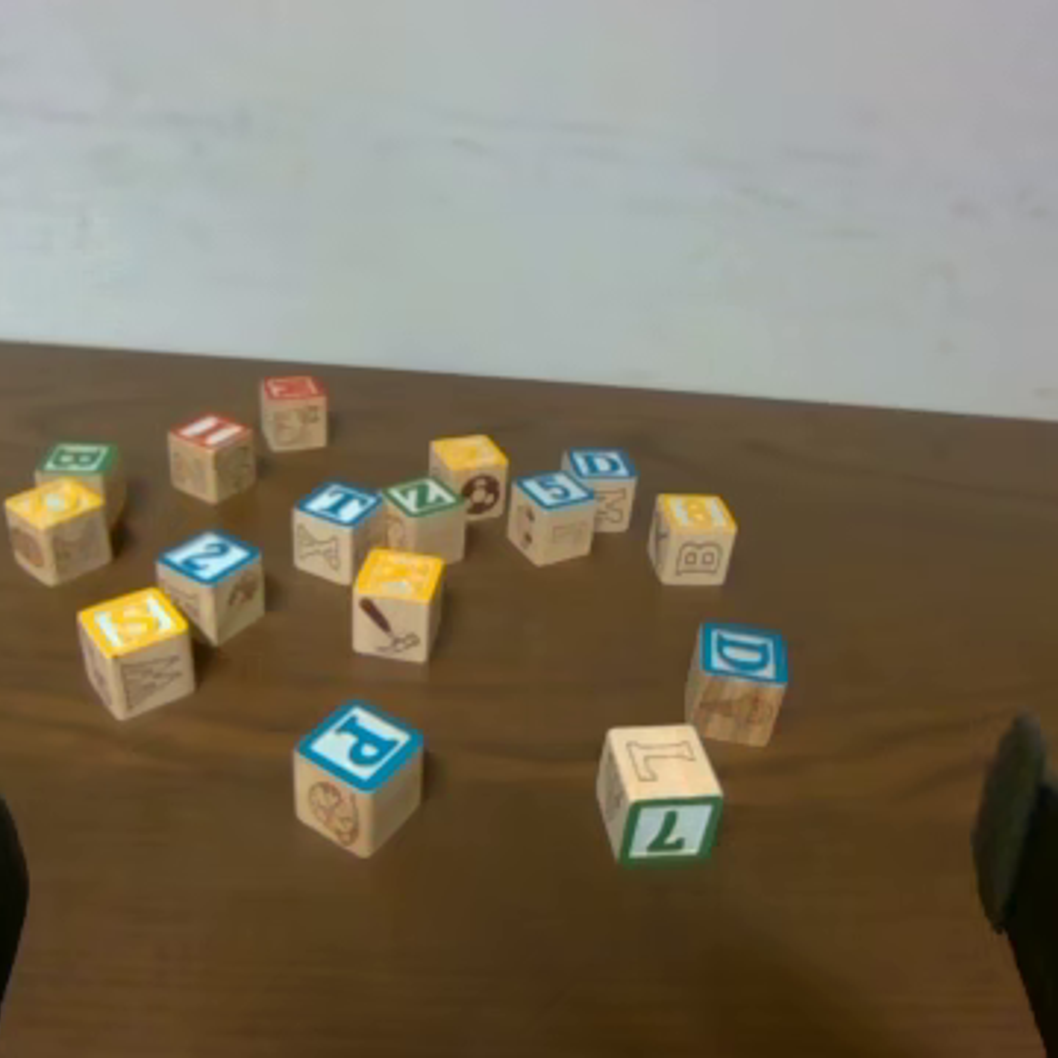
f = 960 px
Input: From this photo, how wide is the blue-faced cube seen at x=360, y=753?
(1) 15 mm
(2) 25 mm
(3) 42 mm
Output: 3
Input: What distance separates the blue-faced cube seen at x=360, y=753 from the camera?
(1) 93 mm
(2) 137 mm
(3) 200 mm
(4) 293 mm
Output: 4
